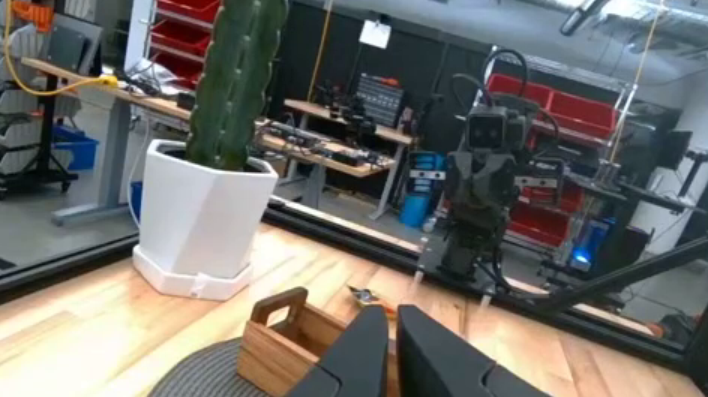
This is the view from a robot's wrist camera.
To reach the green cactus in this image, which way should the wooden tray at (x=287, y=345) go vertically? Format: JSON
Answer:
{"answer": "up"}
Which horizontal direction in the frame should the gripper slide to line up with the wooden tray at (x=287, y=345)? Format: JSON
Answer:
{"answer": "left"}
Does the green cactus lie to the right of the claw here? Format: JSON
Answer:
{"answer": false}
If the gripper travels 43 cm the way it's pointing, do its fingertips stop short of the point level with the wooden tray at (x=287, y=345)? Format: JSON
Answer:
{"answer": false}
